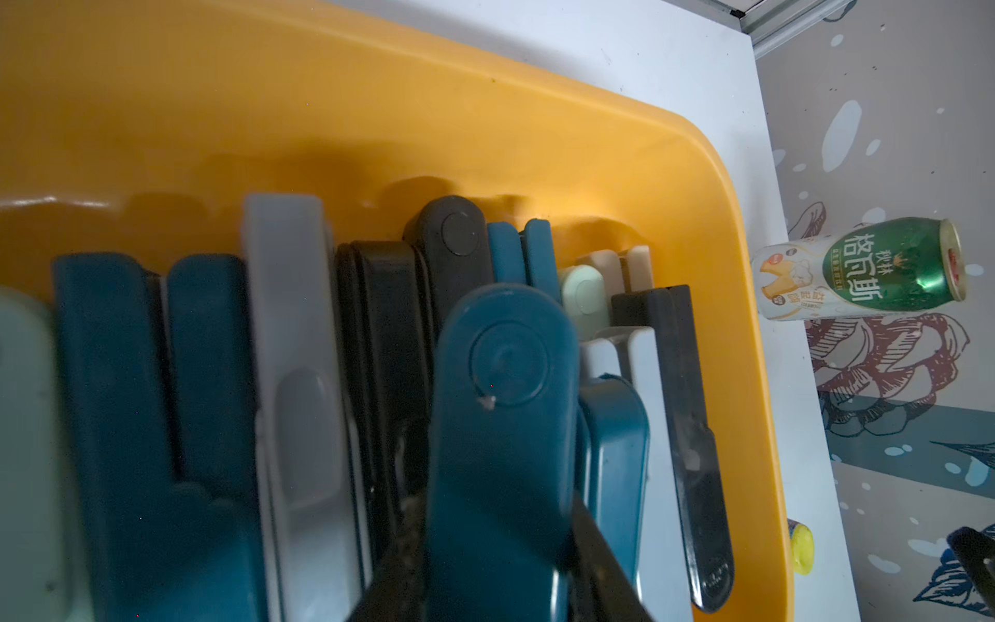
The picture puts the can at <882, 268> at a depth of 24 centimeters.
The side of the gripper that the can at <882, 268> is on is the right.
